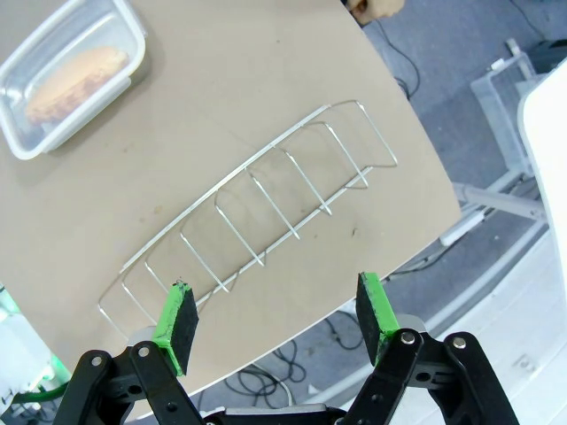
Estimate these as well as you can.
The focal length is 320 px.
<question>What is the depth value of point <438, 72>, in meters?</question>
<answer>Roughly 1.113 m.</answer>
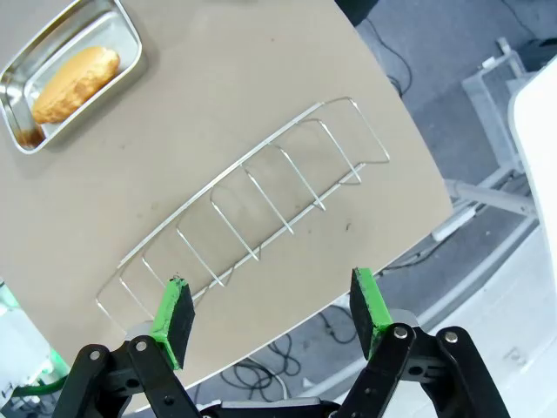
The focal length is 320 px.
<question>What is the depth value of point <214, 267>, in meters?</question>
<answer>Roughly 0.353 m.</answer>
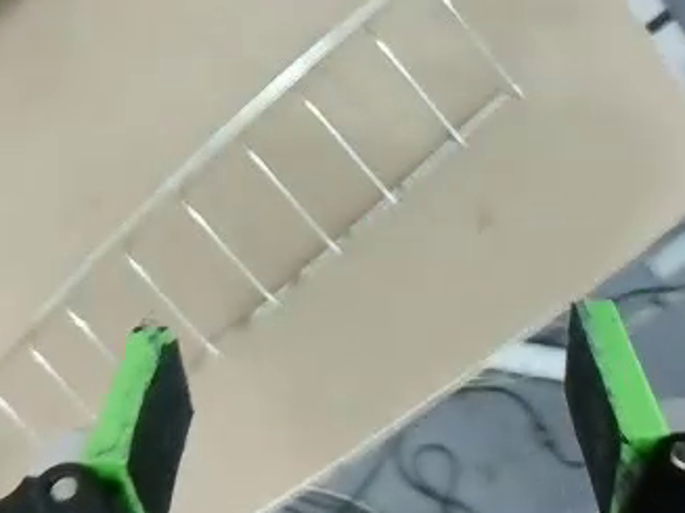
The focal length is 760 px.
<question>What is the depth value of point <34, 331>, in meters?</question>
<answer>Roughly 0.456 m.</answer>
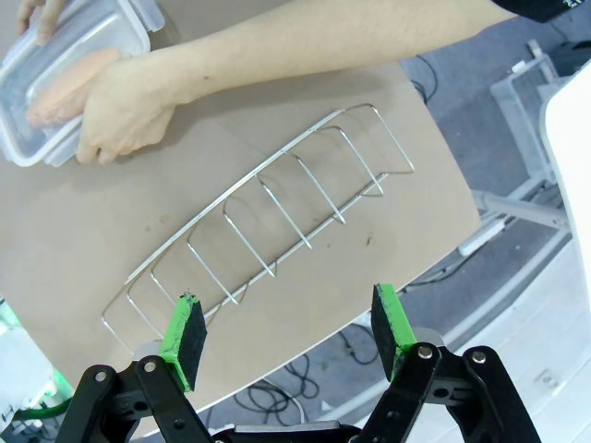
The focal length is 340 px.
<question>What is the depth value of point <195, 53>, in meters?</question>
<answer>Roughly 0.224 m.</answer>
